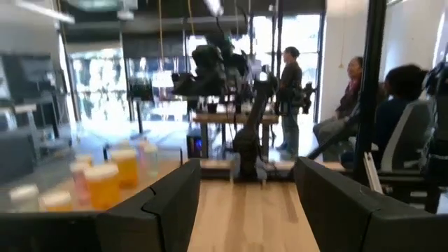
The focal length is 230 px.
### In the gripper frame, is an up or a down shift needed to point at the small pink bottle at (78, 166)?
down

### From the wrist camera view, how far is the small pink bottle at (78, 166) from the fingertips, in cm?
36

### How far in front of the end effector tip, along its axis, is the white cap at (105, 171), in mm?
195

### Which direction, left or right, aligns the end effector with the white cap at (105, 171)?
left

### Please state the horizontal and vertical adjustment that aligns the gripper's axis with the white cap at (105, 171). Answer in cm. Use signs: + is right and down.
-19, 12

